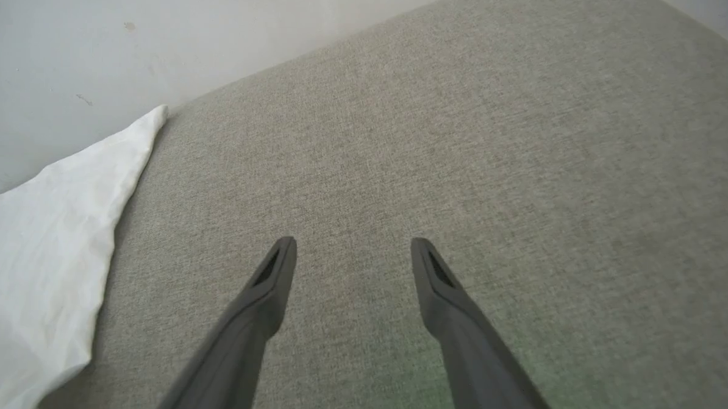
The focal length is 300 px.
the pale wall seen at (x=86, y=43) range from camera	0.316 m
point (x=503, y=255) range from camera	0.119 m
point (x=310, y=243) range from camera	0.142 m
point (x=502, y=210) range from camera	0.130 m
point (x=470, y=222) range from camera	0.130 m
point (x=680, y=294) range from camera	0.100 m
